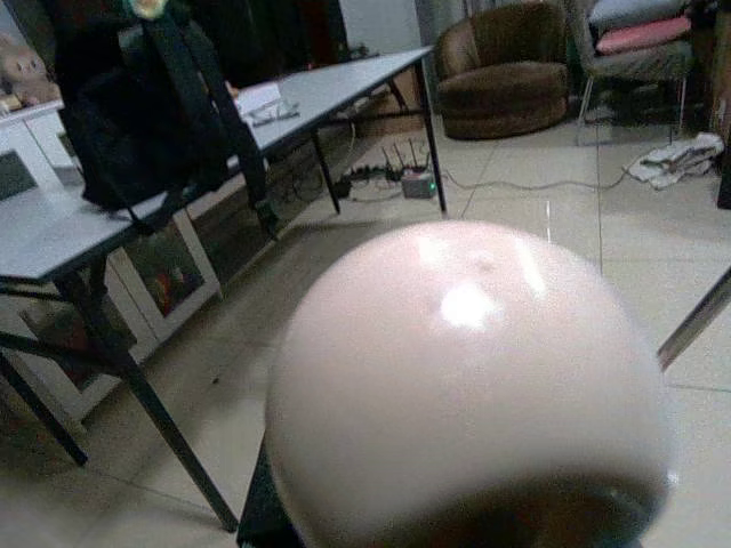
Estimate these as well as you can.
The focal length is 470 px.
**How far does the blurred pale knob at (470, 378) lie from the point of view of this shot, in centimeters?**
6.3

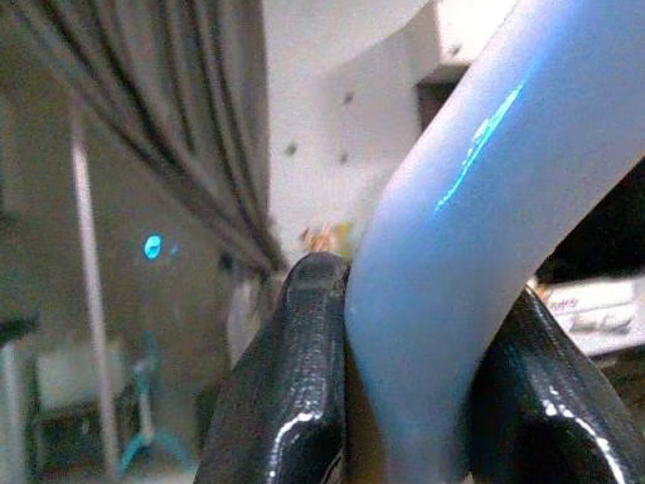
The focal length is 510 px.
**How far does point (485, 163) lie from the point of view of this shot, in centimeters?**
6.1

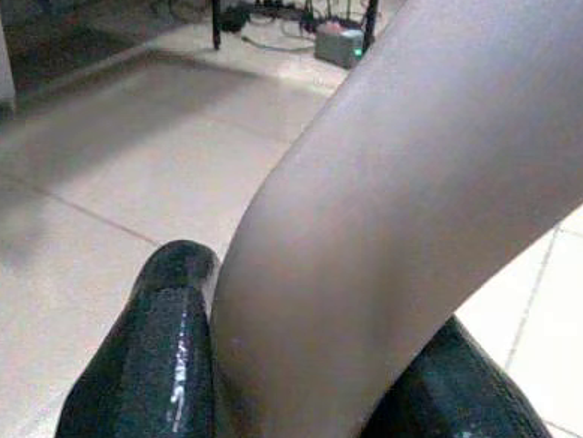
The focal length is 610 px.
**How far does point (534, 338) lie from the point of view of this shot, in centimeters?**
99.4

